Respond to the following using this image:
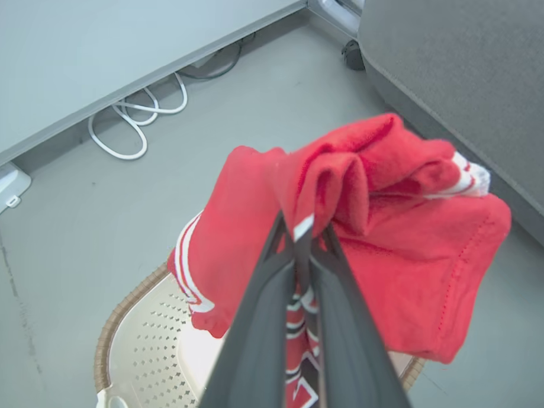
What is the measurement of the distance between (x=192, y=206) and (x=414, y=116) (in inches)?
15.66

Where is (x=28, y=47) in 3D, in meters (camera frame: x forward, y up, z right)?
(0.396, 0.206, -0.320)

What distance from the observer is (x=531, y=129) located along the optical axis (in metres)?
0.282

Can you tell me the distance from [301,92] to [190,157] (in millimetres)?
256

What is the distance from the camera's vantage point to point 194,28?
0.509m

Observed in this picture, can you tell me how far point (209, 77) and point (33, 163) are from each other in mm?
362

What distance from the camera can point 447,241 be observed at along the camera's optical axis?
10.9 cm

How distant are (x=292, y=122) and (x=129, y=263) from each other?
1.212 feet

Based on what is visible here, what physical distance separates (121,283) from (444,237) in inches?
18.57

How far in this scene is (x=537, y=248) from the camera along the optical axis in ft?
1.370

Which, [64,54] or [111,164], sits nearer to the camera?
[64,54]

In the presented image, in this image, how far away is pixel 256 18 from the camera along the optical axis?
0.564 metres

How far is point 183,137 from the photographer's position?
0.563 metres

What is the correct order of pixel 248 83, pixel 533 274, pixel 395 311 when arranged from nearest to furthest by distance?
pixel 395 311
pixel 533 274
pixel 248 83

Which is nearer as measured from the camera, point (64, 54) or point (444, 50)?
point (444, 50)

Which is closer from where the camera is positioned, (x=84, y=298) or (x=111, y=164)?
(x=84, y=298)

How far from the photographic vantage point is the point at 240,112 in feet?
1.897

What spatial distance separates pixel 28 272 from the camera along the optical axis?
0.482 m

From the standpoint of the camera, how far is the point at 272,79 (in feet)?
1.996

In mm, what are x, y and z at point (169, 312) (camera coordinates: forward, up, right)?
(355, -126, -119)

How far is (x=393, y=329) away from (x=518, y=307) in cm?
43.4

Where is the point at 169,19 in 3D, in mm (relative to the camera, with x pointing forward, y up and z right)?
(475, 299, -166)

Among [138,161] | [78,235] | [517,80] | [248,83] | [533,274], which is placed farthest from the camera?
[248,83]
